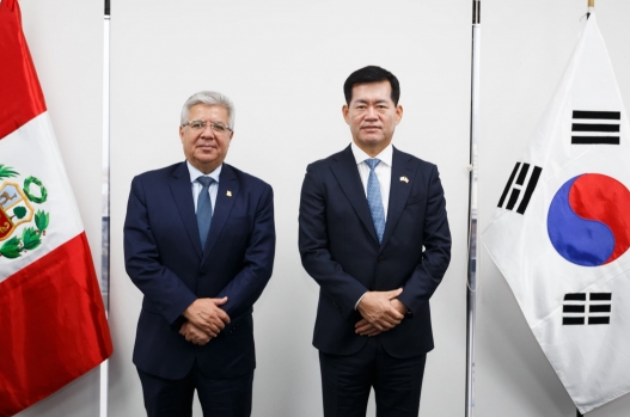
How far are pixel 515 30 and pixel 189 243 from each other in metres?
1.90

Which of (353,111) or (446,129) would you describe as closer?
(353,111)

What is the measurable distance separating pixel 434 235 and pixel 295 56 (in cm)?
117

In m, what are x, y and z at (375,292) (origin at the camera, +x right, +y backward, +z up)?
(0.21, -2.16, -0.30)

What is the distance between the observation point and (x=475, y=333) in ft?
9.84

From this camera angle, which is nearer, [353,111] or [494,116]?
[353,111]

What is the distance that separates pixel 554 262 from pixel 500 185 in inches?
19.0

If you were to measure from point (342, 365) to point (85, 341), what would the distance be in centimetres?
119

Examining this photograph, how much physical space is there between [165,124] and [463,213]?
1.49m

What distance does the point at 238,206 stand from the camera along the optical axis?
7.40 ft

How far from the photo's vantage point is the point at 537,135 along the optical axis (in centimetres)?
273

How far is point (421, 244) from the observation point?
89.2 inches

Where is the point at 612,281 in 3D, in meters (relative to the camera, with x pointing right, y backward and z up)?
(1.29, -2.69, -0.32)

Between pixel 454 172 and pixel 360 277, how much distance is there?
1008 millimetres

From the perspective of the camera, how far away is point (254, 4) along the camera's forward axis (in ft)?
9.42

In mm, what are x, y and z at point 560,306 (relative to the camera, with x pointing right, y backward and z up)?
(1059, -2681, -424)

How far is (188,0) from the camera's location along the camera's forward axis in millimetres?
2839

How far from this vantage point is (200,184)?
2314mm

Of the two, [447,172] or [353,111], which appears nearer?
[353,111]

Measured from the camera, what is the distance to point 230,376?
7.27 feet

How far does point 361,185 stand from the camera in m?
2.23
